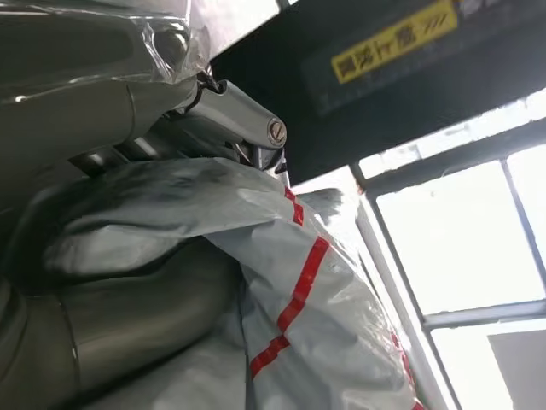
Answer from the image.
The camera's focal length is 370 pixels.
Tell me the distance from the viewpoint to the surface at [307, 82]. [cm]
The surface at [307, 82] sits about 32.4 cm away.

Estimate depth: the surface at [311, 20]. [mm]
Close to 305 mm.

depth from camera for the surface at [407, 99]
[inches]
Around 11.7 in.

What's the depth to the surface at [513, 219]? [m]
Approximately 2.771 m.

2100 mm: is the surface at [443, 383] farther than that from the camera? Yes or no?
Yes

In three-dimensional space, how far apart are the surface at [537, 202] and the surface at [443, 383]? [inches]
Just about 77.4 in.

